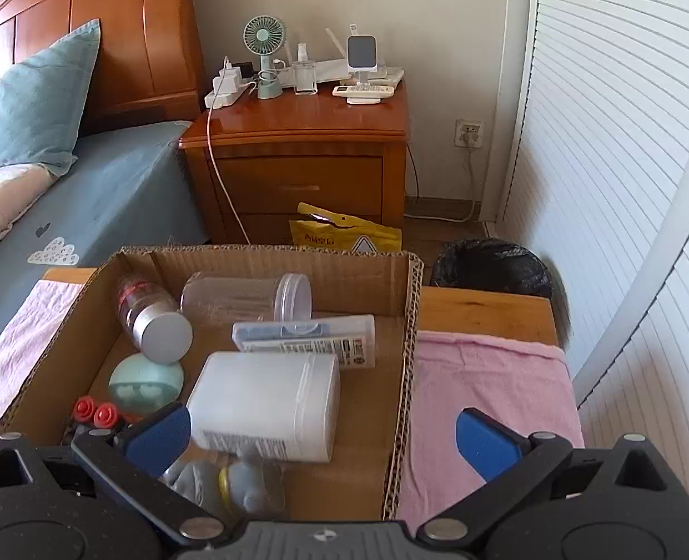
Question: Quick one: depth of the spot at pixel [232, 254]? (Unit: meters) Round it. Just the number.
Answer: 0.30

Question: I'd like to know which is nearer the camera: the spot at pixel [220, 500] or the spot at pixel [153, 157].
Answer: spot at pixel [220, 500]

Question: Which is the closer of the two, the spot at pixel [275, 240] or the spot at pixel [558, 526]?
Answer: spot at pixel [558, 526]

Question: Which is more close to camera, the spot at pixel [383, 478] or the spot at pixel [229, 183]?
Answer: spot at pixel [383, 478]

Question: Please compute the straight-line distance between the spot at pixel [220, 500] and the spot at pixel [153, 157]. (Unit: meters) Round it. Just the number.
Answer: 0.79

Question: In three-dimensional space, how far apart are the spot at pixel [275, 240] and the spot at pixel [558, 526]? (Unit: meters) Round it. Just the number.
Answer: 0.95

